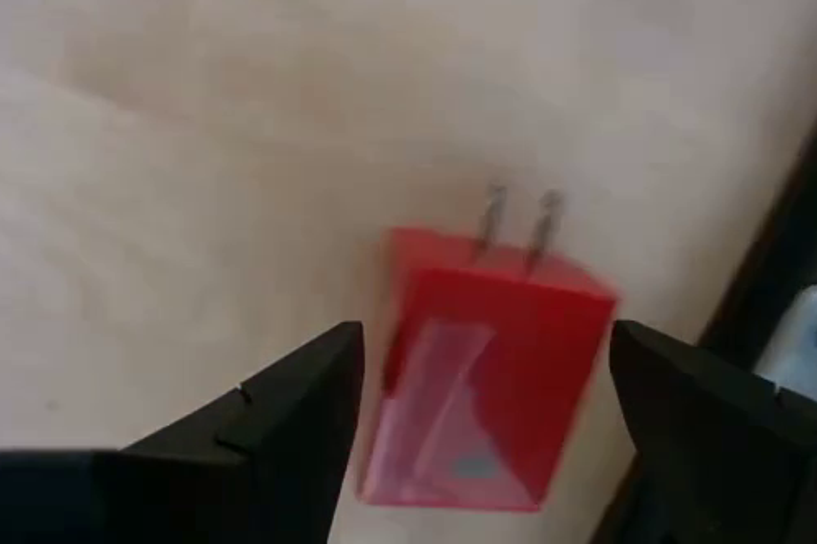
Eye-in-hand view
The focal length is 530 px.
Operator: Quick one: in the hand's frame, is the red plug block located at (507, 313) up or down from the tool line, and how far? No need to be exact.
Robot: Up: 7 mm.
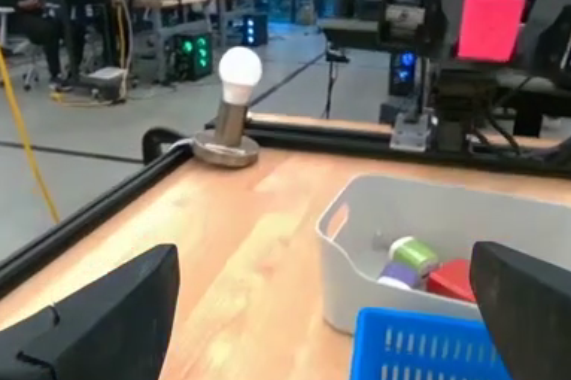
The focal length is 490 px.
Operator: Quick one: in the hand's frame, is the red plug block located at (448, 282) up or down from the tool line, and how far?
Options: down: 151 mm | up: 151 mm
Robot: down: 151 mm
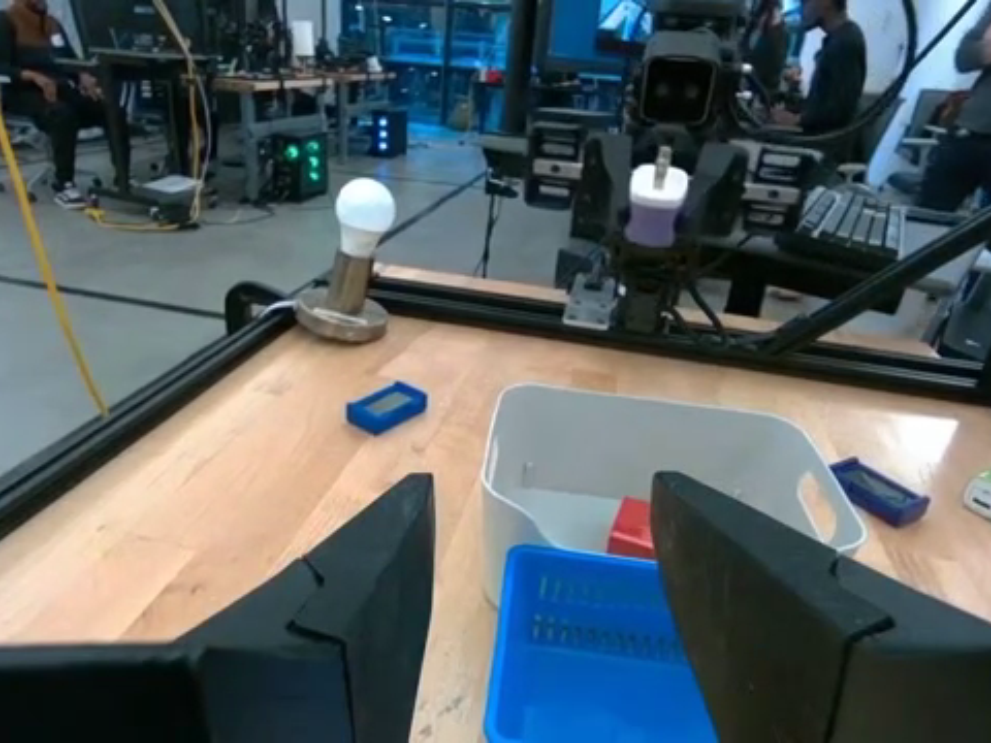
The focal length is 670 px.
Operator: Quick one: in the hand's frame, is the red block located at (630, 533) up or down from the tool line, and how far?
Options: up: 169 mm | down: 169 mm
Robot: down: 169 mm
